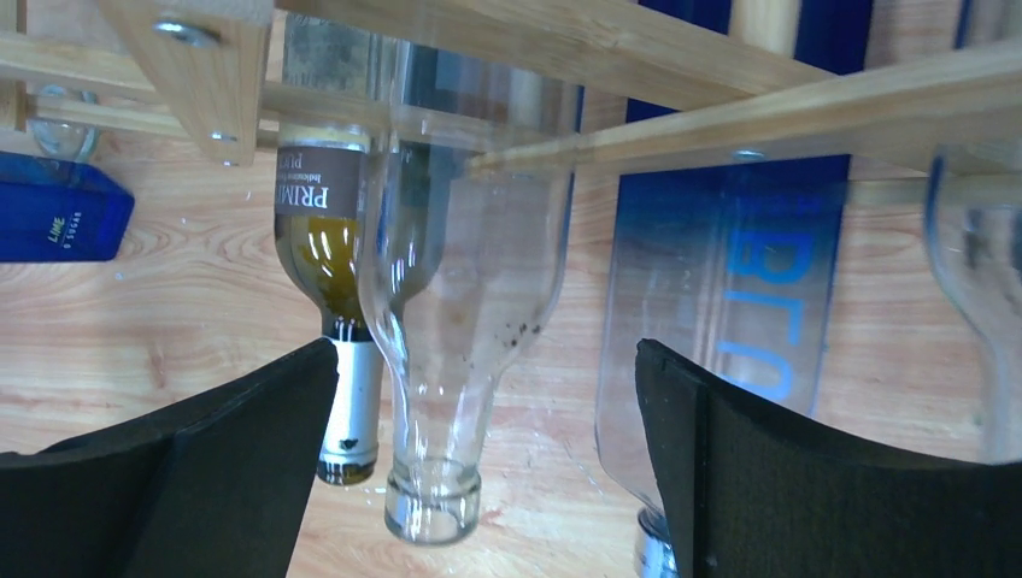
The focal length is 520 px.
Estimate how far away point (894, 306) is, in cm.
23.7
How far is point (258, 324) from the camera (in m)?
0.362
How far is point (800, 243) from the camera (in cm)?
19.7
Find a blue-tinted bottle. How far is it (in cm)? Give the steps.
Pixel: (65, 205)
Endpoints: (66, 161), (66, 260)
Size in pixels = 260 - 161 = 99 px
Physical size ≈ 7.3 cm
Distance from the camera = focal length * physical size / size in pixels = 520 * 7.3 / 99 = 38.3 cm
